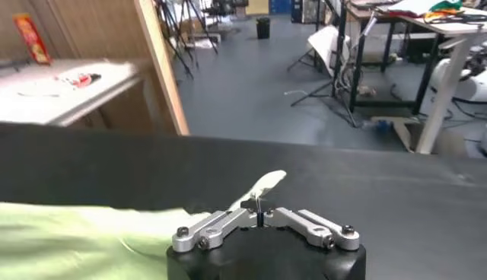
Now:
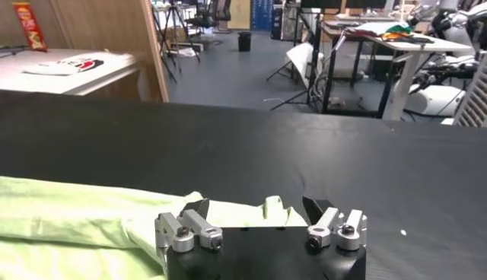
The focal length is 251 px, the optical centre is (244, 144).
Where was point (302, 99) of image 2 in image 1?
[327, 91]
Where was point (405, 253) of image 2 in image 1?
out of view
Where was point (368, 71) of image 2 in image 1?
[402, 53]
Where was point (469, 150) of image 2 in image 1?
out of view
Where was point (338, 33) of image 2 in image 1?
[368, 15]
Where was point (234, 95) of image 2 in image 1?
[253, 89]
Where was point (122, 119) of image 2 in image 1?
[100, 164]
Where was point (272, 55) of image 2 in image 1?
[292, 41]
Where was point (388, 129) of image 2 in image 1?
[455, 176]
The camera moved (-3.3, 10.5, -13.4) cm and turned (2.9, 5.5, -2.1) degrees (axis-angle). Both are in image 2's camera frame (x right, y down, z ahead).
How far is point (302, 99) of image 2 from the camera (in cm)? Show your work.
In image 1: (327, 91)
Lens distortion: small
Corrected for the turn = (327, 91) rotated by (-2.9, -5.5, 2.1) degrees = (302, 108)
Shift in y = 108 - 99 = 9 px, too small to triangulate
Depth ≈ 276.6 cm
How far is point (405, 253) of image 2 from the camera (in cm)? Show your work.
In image 1: out of view, so can't triangulate
Depth ≈ 27.4 cm
